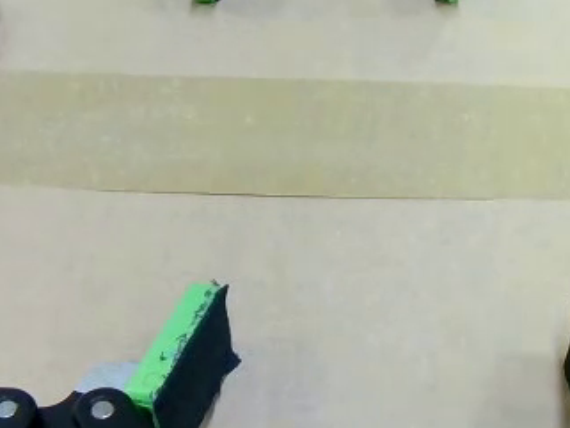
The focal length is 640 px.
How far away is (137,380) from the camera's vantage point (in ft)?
0.36

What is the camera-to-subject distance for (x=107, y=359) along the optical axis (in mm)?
150

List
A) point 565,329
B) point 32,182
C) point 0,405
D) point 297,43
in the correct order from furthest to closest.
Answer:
point 297,43
point 32,182
point 565,329
point 0,405

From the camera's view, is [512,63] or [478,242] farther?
[512,63]

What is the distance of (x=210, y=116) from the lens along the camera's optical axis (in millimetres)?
200

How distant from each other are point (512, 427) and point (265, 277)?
7.0 centimetres

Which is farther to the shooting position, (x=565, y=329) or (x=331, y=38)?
(x=331, y=38)

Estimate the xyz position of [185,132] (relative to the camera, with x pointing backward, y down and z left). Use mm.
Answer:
(-196, -25, 31)

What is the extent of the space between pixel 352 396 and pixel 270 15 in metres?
0.14

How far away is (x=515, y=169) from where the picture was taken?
0.602ft

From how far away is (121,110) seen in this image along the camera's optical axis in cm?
20.2

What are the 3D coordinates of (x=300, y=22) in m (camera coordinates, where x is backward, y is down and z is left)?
(-0.225, -0.069, -0.005)

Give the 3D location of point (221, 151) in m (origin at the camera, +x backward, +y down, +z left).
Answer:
(-0.191, -0.018, 0.019)

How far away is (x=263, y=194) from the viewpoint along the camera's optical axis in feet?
0.60

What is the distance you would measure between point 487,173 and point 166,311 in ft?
0.33

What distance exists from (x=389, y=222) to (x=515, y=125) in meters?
0.06

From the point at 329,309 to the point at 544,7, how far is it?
6.11 inches

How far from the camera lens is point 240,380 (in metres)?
0.15

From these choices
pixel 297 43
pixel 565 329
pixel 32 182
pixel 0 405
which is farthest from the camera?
pixel 297 43

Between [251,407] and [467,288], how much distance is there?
6.1cm

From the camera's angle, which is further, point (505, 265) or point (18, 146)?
point (18, 146)

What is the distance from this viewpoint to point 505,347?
148 millimetres

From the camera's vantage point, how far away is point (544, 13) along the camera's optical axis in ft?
0.74
